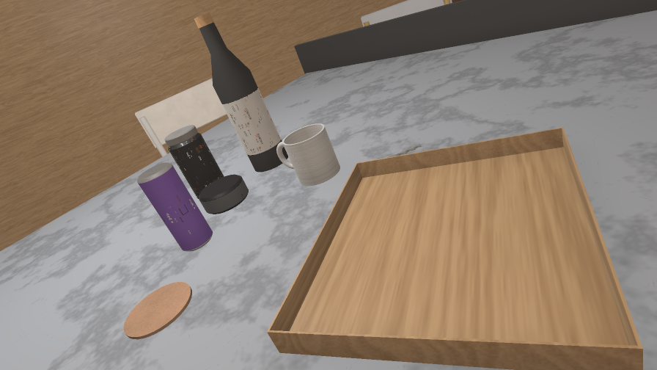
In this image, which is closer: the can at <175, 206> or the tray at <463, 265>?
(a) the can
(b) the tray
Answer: b
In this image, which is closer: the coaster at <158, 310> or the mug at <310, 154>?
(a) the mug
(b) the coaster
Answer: b
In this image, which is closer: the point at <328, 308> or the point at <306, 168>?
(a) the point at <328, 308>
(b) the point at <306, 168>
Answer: a
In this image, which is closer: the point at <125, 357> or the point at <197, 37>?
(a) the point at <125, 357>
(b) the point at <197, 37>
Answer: a
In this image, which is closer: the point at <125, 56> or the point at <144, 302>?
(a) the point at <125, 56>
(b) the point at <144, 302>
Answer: b
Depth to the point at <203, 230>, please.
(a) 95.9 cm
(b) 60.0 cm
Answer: b
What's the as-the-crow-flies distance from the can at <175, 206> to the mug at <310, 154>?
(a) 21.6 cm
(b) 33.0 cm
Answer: a
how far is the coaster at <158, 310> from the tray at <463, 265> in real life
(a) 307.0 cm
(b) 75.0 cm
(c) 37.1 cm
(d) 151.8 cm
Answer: c
